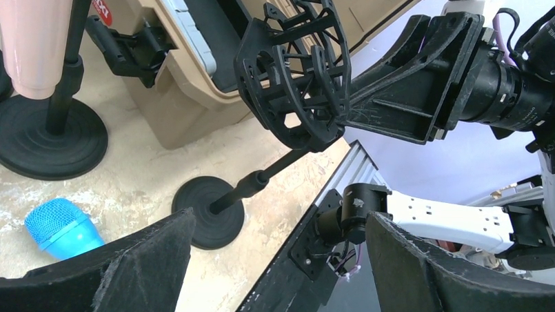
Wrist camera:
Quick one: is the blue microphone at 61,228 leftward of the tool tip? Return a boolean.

true

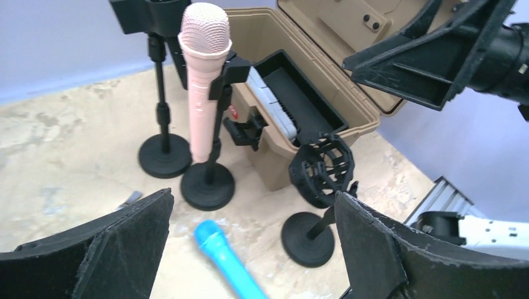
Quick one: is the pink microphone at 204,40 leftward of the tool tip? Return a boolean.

true

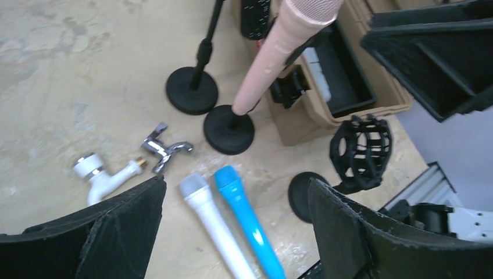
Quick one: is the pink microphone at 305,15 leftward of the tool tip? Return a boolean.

false

